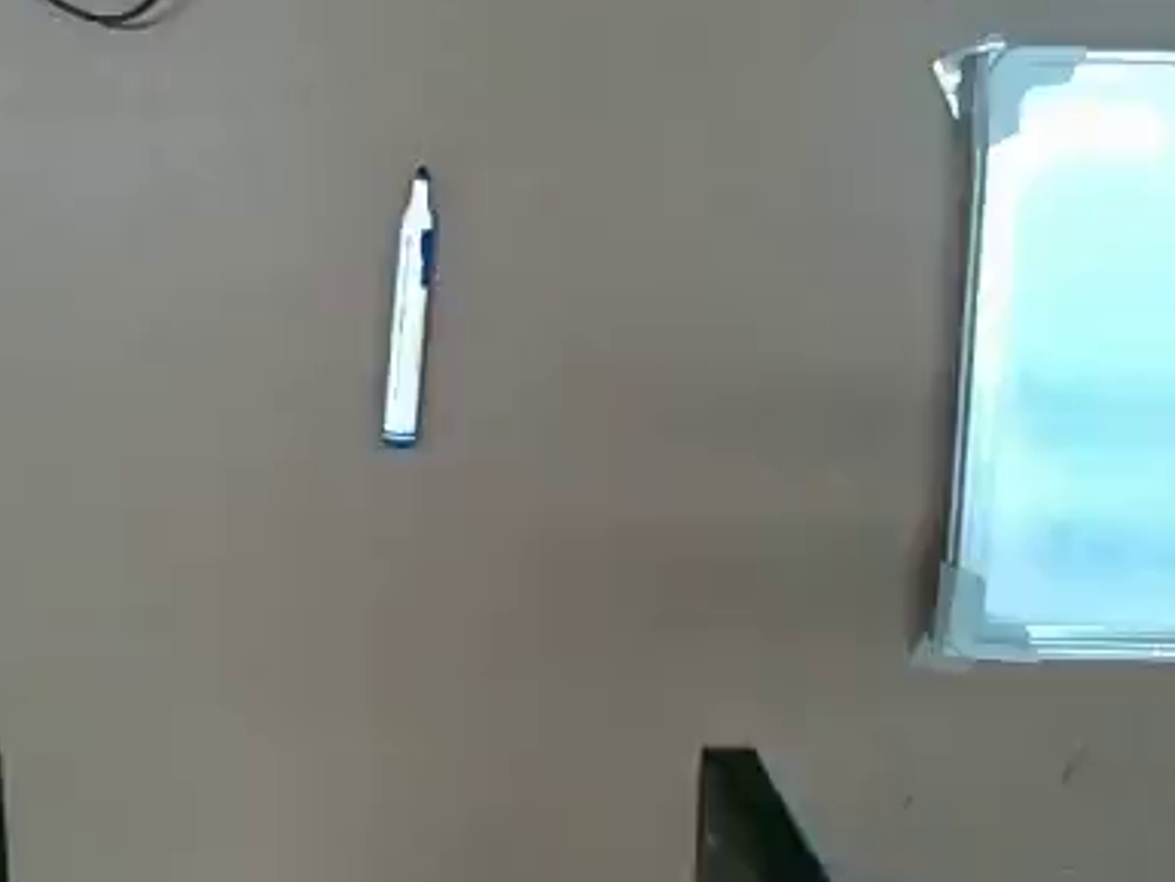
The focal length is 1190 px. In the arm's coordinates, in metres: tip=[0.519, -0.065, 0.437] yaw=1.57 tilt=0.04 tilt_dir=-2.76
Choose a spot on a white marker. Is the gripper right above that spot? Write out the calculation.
White marker: pixel (407, 309)
Where the gripper would land: (432, 404)
Gap right in the image ≈ -0.012 m
Gap up in the image ≈ 0.047 m
Image right, in the arm's axes = (cos(yaw), sin(yaw)) = (cos(1.57), sin(1.57)) = (0.001, 1.000)
Image up, in the arm's axes = (-sin(yaw), cos(yaw)) = (-1.000, 0.001)
Move = gap right · image right + gap up · image up = -0.012 · (0.001, 1.000) + 0.047 · (-1.000, 0.001) = (-0.047, -0.012) m
New position = tip + move = (0.519, -0.065) + (-0.047, -0.012) = (0.472, -0.077) m
Length of the move = √((-0.047)² + (-0.012)²) = 0.049 m
Lined up (within 0.02 m)? 0.049 ≥ 0.02, so no
